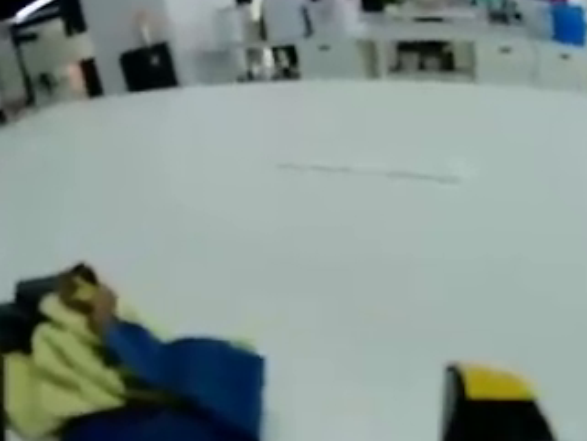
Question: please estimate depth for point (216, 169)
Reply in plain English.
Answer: I'd say 25.3 in.

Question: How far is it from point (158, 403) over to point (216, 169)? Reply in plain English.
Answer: 18.3 in

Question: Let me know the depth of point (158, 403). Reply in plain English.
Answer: The camera is 9.2 in from point (158, 403).

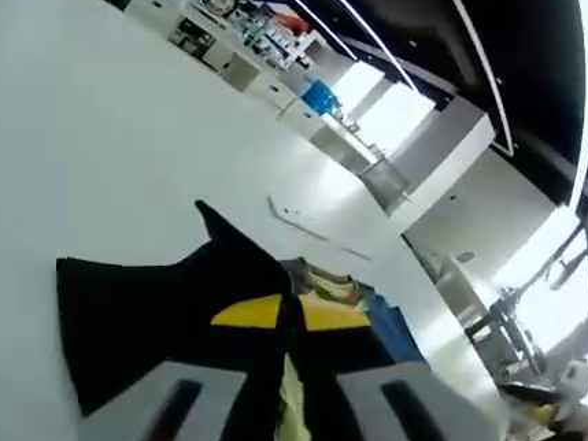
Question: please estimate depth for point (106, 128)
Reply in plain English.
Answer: I'd say 10.6 in.

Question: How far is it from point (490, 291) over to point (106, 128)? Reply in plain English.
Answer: 207.3 in

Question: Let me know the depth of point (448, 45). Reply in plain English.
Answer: The camera is 122.3 in from point (448, 45).

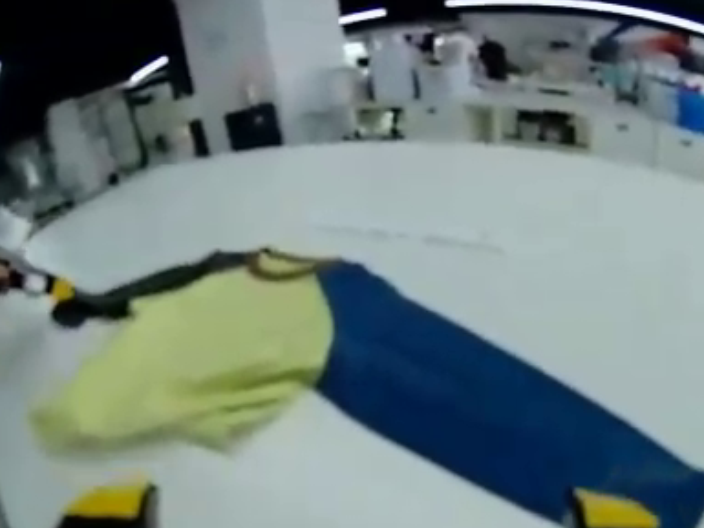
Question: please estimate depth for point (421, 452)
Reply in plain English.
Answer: I'd say 9.2 in.

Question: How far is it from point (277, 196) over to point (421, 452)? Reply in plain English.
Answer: 26.4 in

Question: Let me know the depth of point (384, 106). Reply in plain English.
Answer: The camera is 99.0 in from point (384, 106).

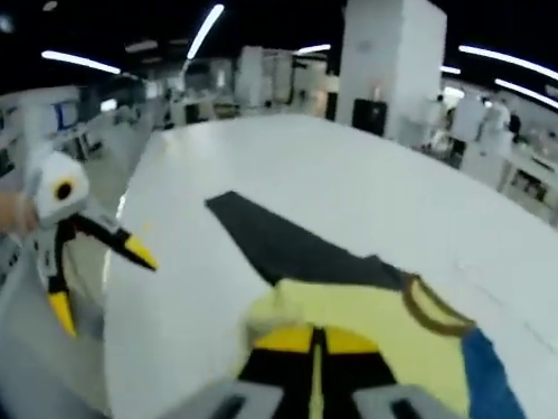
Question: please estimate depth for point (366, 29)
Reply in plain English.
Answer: I'd say 86.0 in.

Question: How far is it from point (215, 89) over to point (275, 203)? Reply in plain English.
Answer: 233.4 in

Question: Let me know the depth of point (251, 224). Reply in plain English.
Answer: The camera is 18.4 in from point (251, 224).

